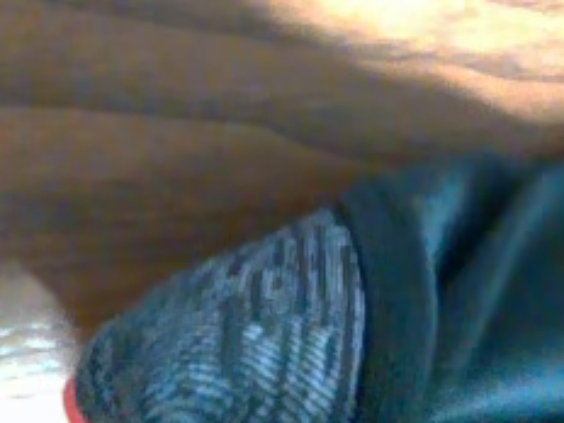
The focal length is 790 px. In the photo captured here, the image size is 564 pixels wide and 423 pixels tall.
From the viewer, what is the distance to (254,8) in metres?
0.138

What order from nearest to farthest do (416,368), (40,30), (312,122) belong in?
1. (416,368)
2. (40,30)
3. (312,122)

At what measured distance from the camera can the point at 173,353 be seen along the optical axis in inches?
3.45

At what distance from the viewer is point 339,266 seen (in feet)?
0.333

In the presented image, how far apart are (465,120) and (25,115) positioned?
0.087 m

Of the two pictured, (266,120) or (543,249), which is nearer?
(266,120)

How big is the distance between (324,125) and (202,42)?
0.028m

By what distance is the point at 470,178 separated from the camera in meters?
0.154

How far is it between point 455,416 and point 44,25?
0.325ft

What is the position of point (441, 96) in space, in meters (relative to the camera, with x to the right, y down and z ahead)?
(0.031, -0.023, 0.158)

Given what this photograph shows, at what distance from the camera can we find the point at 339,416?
89 millimetres

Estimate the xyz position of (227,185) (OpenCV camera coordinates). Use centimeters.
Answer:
(-1.0, -0.5, 13.8)

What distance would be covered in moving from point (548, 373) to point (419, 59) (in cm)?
6.4

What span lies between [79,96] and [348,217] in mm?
48

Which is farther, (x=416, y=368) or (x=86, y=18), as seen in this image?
(x=86, y=18)

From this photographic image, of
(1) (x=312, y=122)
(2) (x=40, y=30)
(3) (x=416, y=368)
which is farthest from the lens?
(1) (x=312, y=122)

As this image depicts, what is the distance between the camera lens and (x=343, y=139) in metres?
0.148

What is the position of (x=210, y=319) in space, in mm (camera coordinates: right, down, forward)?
(-8, 12, 91)

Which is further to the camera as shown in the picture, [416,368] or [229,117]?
[229,117]

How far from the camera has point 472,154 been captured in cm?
16.1

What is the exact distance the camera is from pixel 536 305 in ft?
0.508

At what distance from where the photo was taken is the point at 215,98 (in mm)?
136

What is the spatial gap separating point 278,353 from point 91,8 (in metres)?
0.067
